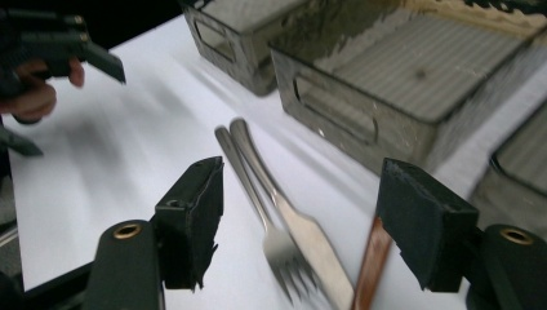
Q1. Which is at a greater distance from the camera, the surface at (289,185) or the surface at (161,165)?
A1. The surface at (161,165)

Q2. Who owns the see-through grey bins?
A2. I can't tell from the photo who owns the bins.

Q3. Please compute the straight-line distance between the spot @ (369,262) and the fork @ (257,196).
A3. 0.098m

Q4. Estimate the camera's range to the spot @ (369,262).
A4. 0.180m

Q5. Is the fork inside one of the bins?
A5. No, the fork is lying on the white surface outside the bins.

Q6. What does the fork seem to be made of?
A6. The fork seems to be made of metal.

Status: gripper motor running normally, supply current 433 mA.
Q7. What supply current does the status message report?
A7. The status message reports a supply current of 433 mA.

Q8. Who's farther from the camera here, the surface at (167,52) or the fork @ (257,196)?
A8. The surface at (167,52)

